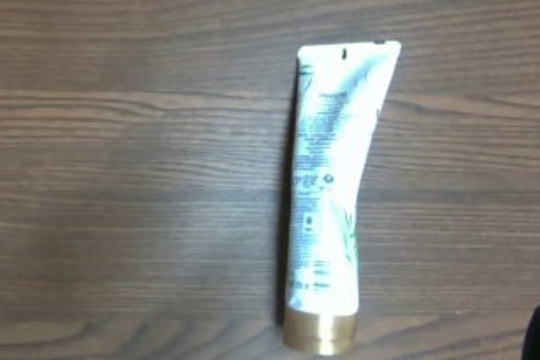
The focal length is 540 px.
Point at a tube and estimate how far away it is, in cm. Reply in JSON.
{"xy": [345, 70], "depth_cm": 37.3}
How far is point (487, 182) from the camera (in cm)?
40.5
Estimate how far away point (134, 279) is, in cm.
37.7
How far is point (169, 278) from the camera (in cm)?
37.9
